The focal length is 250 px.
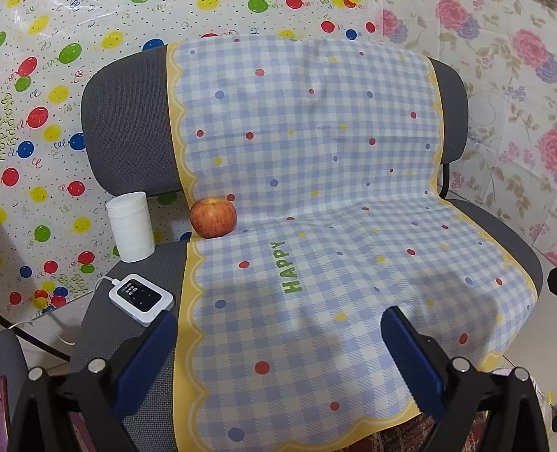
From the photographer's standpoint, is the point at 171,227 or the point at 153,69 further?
the point at 171,227

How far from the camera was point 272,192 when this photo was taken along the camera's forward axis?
1.554ft

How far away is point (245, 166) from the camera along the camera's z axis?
0.436 m

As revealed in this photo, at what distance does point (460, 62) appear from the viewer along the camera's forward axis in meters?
0.470

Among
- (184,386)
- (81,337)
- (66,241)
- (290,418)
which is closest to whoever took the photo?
(290,418)

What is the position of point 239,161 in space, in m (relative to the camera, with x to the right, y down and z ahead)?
(-0.068, -0.113, 0.428)

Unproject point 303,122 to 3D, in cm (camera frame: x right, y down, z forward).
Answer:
(4.4, -18.4, 42.3)

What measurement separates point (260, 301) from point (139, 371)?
0.811 feet

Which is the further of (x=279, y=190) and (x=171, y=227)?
(x=171, y=227)

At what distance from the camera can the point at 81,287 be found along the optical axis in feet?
1.738

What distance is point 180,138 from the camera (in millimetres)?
386

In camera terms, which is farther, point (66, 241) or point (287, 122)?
point (66, 241)

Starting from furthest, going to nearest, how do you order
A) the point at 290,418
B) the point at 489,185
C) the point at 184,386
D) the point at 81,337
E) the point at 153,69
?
the point at 489,185, the point at 153,69, the point at 81,337, the point at 184,386, the point at 290,418

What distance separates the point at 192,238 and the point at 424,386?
0.434 meters

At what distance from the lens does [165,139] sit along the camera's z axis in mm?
380

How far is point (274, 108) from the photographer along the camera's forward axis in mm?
398

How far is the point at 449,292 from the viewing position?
28.9cm

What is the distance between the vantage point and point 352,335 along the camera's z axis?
250 millimetres

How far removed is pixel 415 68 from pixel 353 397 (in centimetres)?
62.7

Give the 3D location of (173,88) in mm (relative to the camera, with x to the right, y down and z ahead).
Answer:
(-175, -233, 356)

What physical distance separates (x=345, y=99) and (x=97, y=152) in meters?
0.465

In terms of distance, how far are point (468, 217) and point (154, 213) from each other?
74.5 centimetres

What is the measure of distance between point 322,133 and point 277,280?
28.0 centimetres
